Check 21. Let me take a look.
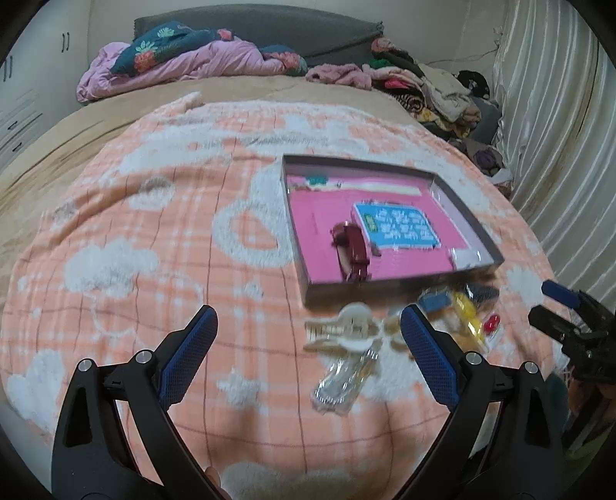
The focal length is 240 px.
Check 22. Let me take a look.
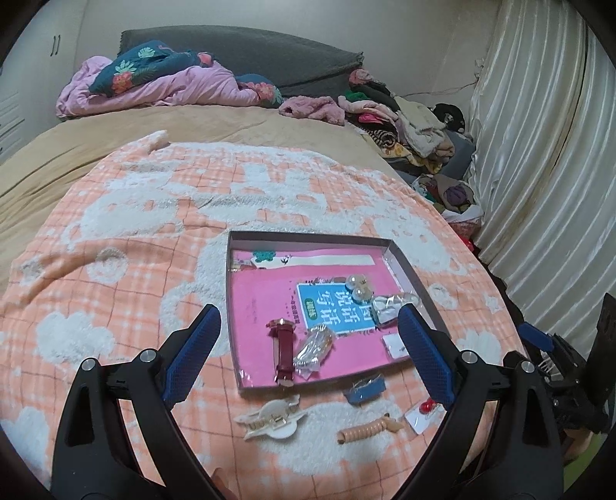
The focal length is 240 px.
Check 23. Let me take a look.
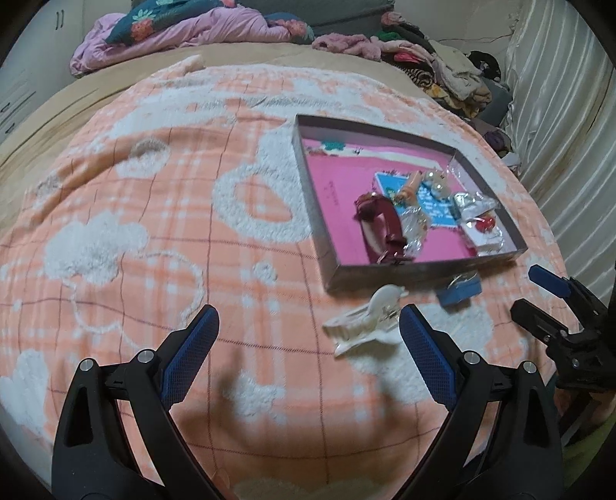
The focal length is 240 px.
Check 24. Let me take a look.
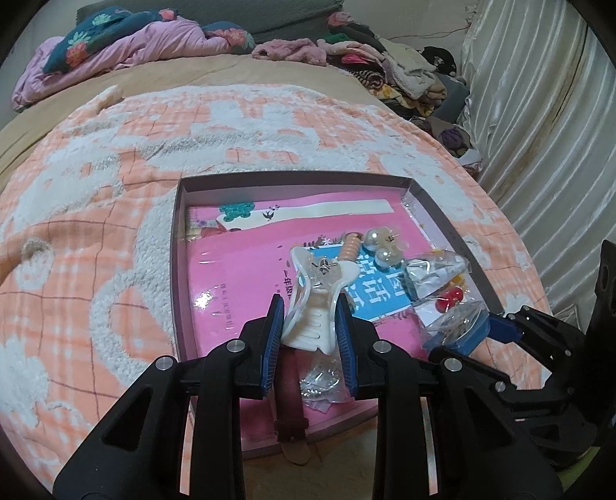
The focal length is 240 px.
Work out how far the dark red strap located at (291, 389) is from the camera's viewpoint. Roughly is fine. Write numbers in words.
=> Eleven centimetres.
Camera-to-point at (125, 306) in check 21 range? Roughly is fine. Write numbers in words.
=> Seventeen centimetres.
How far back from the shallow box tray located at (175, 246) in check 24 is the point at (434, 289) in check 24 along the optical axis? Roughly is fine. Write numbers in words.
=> Five centimetres.
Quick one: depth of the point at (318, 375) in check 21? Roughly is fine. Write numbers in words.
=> Eighteen centimetres.
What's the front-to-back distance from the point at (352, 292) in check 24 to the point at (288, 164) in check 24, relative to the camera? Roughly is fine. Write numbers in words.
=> Eleven centimetres.
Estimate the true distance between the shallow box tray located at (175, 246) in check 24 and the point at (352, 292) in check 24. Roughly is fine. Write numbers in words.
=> Fifteen centimetres.
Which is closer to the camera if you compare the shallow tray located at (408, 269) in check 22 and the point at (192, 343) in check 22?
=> The point at (192, 343) in check 22.
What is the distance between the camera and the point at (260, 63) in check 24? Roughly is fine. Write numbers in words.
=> Eighty-three centimetres.
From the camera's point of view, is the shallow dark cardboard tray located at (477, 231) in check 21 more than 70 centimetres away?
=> No.
